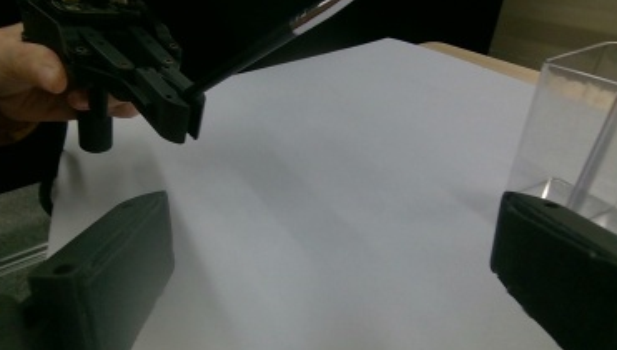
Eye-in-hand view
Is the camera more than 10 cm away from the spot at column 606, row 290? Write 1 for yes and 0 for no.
0

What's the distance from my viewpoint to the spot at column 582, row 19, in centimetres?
127.0 cm.

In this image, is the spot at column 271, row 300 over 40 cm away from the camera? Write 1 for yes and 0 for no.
0

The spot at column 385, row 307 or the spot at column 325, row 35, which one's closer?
The spot at column 385, row 307.

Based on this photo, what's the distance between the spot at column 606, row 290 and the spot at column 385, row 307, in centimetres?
14.4 cm.

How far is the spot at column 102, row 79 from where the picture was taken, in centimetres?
18.8 cm.

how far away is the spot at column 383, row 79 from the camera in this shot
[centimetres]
46.4 cm.

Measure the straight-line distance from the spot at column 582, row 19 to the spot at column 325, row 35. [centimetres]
98.0 cm.

